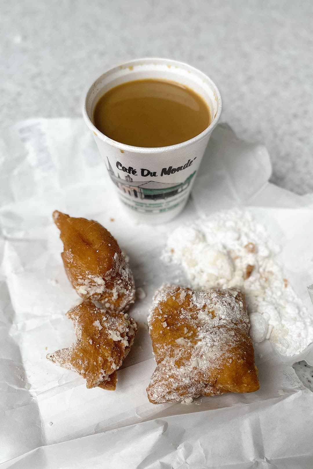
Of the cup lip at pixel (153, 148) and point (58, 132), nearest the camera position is the cup lip at pixel (153, 148).
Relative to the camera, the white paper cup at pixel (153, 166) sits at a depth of 25.9 centimeters.
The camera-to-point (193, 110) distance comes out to 27.9 centimeters.
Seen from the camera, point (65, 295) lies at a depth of 30.1 centimeters.
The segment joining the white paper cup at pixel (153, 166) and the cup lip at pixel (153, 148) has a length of 1.4 centimeters.
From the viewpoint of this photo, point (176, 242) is 32.0 centimeters away.
